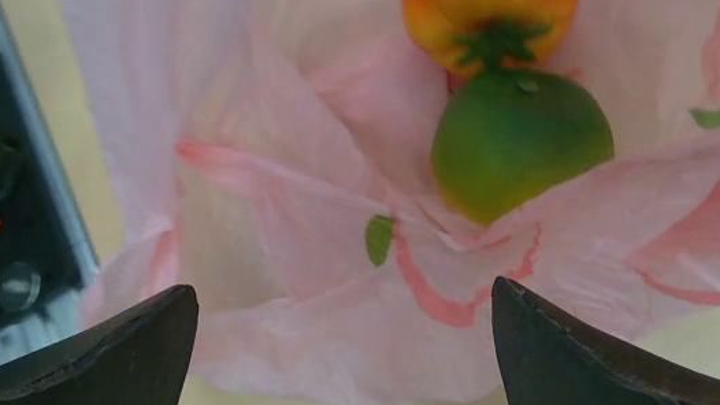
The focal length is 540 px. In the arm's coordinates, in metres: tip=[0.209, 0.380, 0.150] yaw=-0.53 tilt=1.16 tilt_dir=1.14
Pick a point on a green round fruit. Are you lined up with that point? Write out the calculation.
Green round fruit: at (520, 132)
Going straight down, the gripper lands at: (408, 327)
Error right in the image ≈ 0.056 m
Error up in the image ≈ 0.072 m
Image right, in the arm's axes = (cos(yaw), sin(yaw)) = (cos(-0.53), sin(-0.53)) = (0.863, -0.506)
Image up, in the arm's axes = (-sin(yaw), cos(yaw)) = (0.506, 0.863)
Move = error right × image right + error up × image up = 0.056 × (0.863, -0.506) + 0.072 × (0.506, 0.863) = (0.085, 0.034) m
Goal = tip + move = (0.209, 0.380) + (0.085, 0.034) = (0.294, 0.414) m
Length of the move = √(0.085² + 0.034²) = 0.092 m
Lined up (within 0.02 m)? 0.092 ≥ 0.02, so no
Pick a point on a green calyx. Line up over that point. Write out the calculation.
Green calyx: at (503, 38)
Going straight down, the gripper lands at: (408, 327)
Error right in the image ≈ 0.053 m
Error up in the image ≈ 0.116 m
Image right, in the arm's axes = (cos(yaw), sin(yaw)) = (cos(-0.53), sin(-0.53)) = (0.863, -0.506)
Image up, in the arm's axes = (-sin(yaw), cos(yaw)) = (0.506, 0.863)
Move = error right × image right + error up × image up = 0.053 × (0.863, -0.506) + 0.116 × (0.506, 0.863) = (0.104, 0.073) m
Goal = tip + move = (0.209, 0.380) + (0.104, 0.073) = (0.313, 0.453) m
Length of the move = √(0.104² + 0.073²) = 0.127 m
Lined up before the move (within 0.02 m)? 0.127 ≥ 0.02, so no
